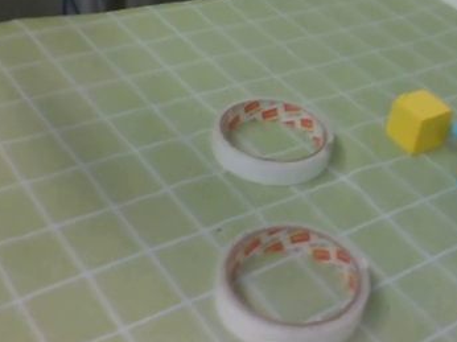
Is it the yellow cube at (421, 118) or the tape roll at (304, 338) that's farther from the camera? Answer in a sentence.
Out of the yellow cube at (421, 118) and the tape roll at (304, 338), the one further from the camera is the yellow cube.
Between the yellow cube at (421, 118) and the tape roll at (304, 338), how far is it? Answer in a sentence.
A string stretched from the tape roll at (304, 338) to the yellow cube at (421, 118) would measure 23.6 centimetres.
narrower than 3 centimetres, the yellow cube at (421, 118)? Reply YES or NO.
NO.
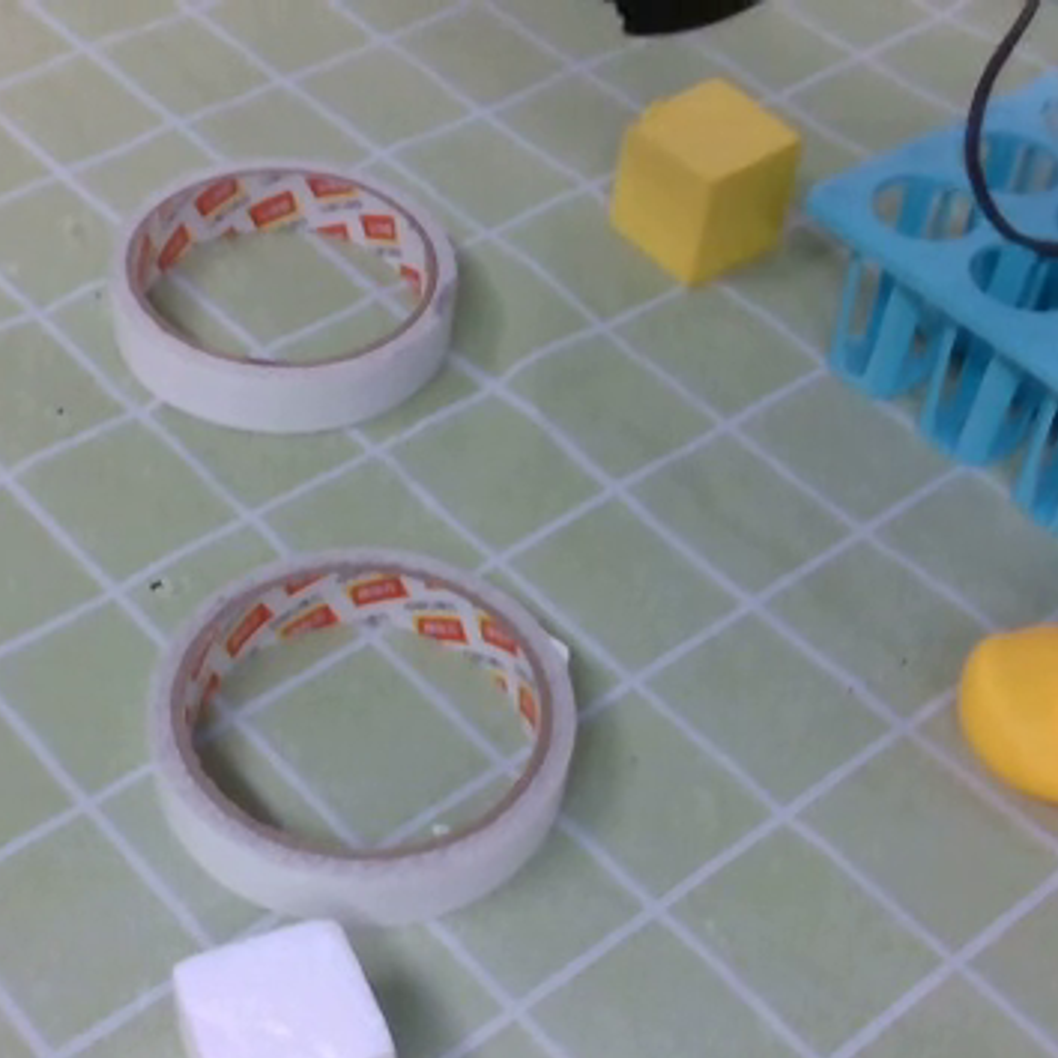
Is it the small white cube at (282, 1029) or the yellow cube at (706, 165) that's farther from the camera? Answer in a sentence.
Out of the small white cube at (282, 1029) and the yellow cube at (706, 165), the one further from the camera is the yellow cube.
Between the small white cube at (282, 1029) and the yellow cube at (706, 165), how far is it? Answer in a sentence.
A string stretched from the yellow cube at (706, 165) to the small white cube at (282, 1029) would measure 30.3 centimetres.
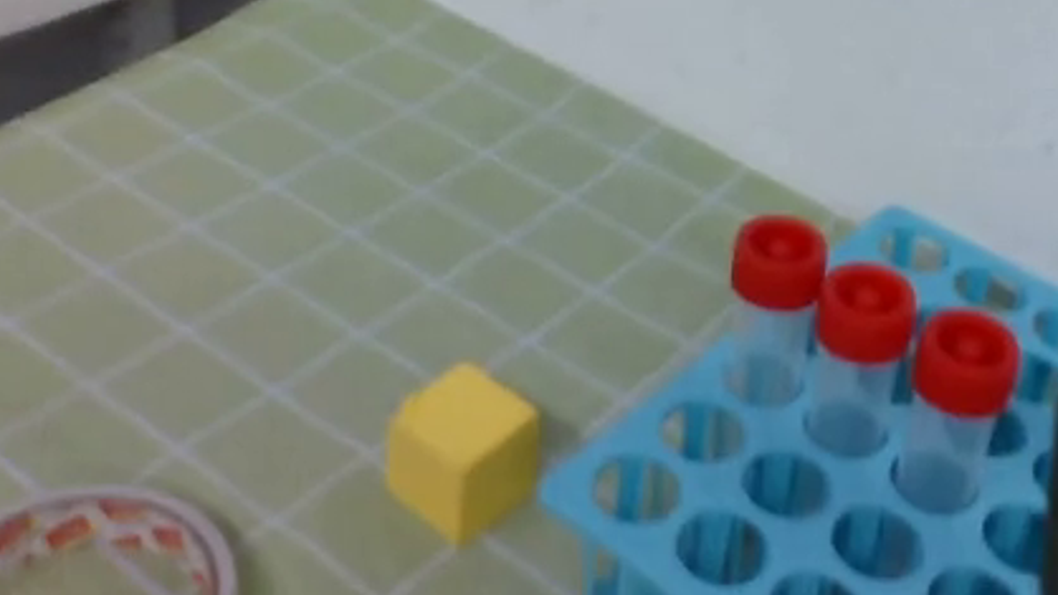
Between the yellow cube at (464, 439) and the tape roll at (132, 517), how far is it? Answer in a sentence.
A string stretched from the tape roll at (132, 517) to the yellow cube at (464, 439) would measure 11.1 centimetres.
